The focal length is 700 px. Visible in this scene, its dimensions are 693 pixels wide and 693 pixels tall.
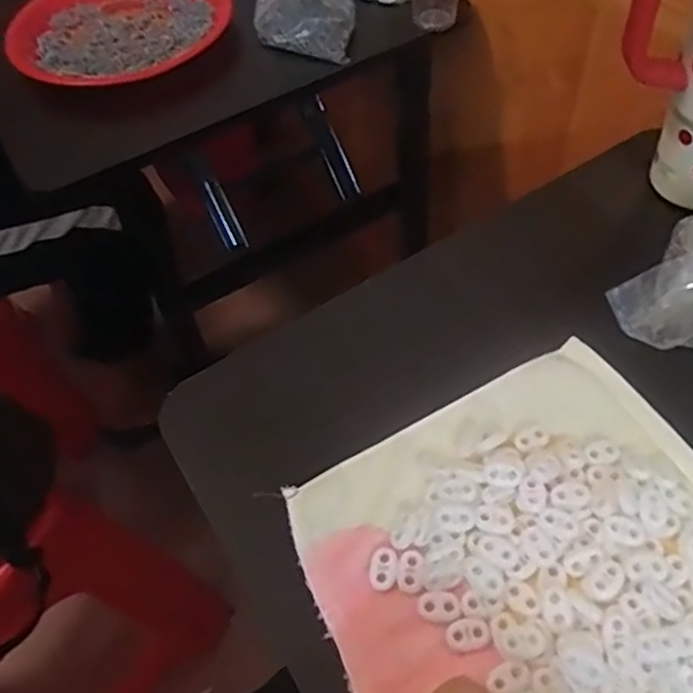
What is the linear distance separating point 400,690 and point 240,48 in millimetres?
627

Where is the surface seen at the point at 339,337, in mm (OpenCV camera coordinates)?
(-5, -8, 534)

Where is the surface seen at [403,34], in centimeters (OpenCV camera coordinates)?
(6.3, -34.7, 74.7)

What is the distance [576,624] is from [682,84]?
14.22 inches

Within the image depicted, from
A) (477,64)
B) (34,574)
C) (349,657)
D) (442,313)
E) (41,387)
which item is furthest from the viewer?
(41,387)

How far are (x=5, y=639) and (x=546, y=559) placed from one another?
0.56m

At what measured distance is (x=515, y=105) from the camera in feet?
2.59

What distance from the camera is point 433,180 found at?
0.92 m

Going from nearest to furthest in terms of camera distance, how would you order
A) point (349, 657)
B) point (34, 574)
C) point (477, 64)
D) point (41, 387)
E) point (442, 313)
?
point (349, 657) → point (442, 313) → point (34, 574) → point (477, 64) → point (41, 387)

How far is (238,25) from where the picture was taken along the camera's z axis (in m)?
0.73

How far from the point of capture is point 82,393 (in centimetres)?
132.8

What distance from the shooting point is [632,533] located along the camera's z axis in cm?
38.5

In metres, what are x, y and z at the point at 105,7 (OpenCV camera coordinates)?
(-0.290, -0.408, 0.818)

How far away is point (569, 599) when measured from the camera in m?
0.37

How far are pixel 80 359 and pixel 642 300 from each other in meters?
1.10

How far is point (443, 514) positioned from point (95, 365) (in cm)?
103.0

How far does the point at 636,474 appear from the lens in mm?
410

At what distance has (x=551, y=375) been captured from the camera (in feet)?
1.50

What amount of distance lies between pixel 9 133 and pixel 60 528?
59.0 centimetres

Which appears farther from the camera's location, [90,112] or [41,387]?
[41,387]

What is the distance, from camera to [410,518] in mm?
400

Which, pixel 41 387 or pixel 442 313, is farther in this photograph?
pixel 41 387

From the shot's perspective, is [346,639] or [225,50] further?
[225,50]
